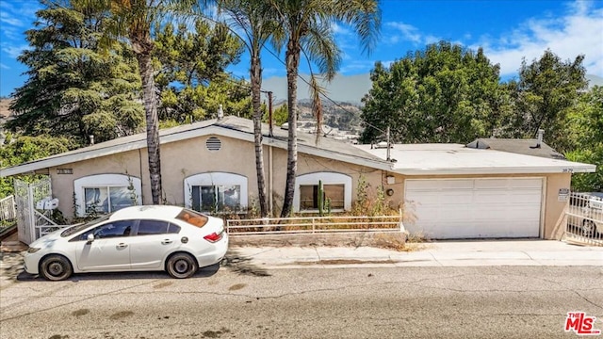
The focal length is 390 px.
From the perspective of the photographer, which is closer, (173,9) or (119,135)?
(173,9)

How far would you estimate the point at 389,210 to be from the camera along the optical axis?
13367mm

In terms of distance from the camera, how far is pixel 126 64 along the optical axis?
30.2 metres

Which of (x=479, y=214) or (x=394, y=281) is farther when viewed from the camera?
(x=479, y=214)

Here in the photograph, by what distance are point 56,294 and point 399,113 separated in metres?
26.6

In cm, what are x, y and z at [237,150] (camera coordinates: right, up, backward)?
(-216, 66, -1327)

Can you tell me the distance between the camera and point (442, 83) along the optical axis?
2928cm

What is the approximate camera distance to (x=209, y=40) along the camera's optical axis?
3381 centimetres

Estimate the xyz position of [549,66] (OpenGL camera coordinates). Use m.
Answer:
(19.99, 8.31, -31.50)

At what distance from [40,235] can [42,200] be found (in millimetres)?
1099

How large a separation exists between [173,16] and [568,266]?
514 inches

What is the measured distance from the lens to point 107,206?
13.1m

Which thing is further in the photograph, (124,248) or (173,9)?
(173,9)

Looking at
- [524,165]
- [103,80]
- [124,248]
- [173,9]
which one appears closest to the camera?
[124,248]

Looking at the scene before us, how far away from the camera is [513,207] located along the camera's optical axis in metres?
13.9

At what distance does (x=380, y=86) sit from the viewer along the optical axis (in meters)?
32.7

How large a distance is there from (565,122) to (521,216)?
20898 millimetres

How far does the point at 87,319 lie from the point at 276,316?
366 cm

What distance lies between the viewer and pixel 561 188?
13.7 meters

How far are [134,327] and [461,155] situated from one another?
1423 centimetres

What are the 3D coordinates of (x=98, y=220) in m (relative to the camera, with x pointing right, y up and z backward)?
(-5.08, -1.28, -9.78)

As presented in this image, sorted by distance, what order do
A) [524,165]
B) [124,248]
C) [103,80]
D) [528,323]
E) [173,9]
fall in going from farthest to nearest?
[103,80] > [524,165] > [173,9] > [124,248] > [528,323]

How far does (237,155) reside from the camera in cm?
1330
